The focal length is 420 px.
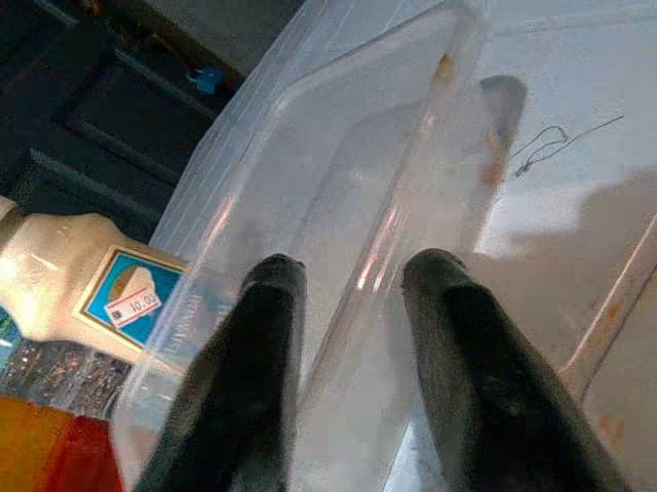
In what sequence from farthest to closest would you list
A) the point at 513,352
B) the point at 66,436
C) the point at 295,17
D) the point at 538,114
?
the point at 295,17 > the point at 66,436 > the point at 538,114 > the point at 513,352

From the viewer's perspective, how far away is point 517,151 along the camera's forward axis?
127 millimetres

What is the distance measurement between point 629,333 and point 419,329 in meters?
0.04

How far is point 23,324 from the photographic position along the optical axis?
18.1 centimetres

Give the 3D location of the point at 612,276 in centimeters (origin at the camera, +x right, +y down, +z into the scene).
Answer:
(6.1, 0.8, 8.9)

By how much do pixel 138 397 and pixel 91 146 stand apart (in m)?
0.81

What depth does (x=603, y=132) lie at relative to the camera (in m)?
0.11

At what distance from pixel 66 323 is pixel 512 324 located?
0.19 m

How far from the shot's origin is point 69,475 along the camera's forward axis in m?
0.17

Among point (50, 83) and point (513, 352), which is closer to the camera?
point (513, 352)

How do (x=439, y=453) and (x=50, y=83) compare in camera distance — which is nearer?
(x=439, y=453)

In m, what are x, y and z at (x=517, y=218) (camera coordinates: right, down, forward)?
(0.053, -0.006, 0.116)

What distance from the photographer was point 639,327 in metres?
0.08

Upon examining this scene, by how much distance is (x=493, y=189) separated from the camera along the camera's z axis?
13.7cm

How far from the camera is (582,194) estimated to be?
104 mm

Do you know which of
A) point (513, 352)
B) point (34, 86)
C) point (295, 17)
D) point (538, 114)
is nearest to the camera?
point (513, 352)

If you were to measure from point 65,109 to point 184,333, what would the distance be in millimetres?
861

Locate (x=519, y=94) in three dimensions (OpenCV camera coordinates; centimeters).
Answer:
(6.2, -4.8, 13.4)

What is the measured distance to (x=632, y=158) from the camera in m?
0.10

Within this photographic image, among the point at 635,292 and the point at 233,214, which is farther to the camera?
the point at 233,214

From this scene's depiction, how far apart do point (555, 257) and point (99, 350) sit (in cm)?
19.7

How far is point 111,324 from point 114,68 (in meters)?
0.95

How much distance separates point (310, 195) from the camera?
218mm
